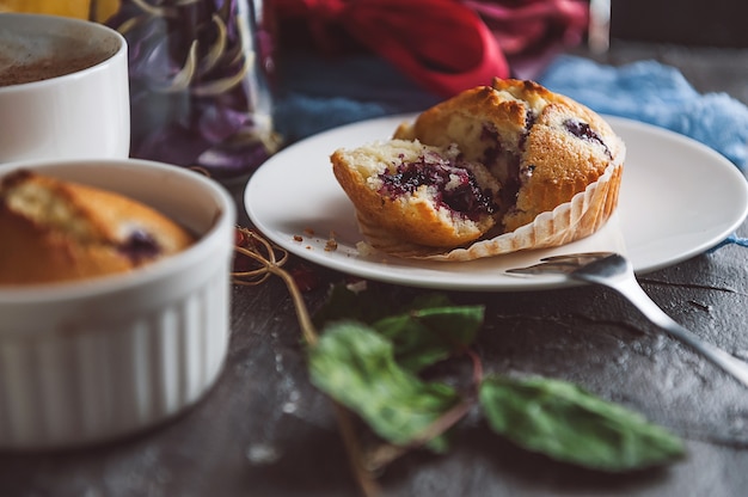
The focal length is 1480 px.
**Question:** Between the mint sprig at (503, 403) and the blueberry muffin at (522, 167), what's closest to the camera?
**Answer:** The nearer one is the mint sprig.

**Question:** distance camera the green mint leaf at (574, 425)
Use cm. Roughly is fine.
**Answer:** Around 35 cm.

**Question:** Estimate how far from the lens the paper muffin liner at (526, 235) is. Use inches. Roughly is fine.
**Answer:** Roughly 17 in.

